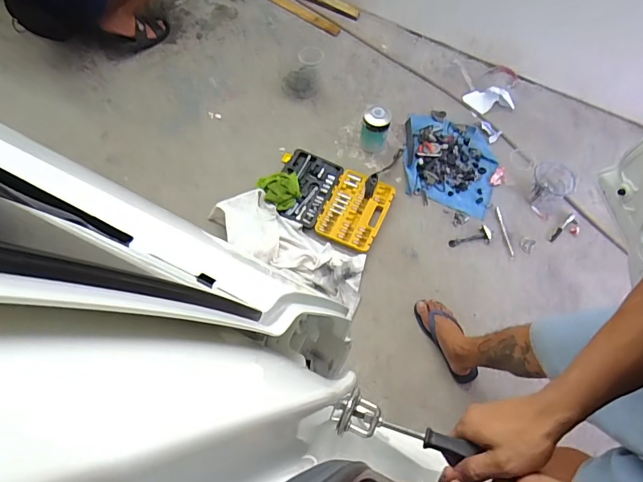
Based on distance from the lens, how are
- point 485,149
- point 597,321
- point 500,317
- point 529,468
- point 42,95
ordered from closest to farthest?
point 529,468, point 597,321, point 500,317, point 485,149, point 42,95

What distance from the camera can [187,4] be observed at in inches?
81.10

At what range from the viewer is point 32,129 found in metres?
1.843

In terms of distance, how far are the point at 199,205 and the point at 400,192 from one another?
71.2cm

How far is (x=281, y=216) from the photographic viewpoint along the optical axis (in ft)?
4.726

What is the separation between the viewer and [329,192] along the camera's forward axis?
1544mm

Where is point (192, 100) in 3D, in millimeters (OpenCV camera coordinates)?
(-501, -551, 1720)

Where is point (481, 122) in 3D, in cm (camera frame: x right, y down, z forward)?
(64.7, -47.7, 169.2)

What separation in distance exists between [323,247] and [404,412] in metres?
0.565

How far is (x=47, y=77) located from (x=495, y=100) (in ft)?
5.939

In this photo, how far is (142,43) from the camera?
1894mm

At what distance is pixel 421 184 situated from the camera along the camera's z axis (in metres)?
1.570

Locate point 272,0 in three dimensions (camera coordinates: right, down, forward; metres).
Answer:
(-0.232, -1.159, 2.096)

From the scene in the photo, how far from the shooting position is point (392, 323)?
4.375 ft

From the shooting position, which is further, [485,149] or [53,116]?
[53,116]

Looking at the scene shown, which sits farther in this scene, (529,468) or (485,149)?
(485,149)

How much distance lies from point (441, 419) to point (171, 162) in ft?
4.051

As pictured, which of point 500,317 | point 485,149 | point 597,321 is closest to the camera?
point 597,321

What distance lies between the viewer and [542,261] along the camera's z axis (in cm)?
143.2

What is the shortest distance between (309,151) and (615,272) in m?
1.144

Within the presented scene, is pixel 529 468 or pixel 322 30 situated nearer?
pixel 529 468

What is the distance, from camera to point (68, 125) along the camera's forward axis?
1.828m

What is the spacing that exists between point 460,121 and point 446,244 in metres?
0.561
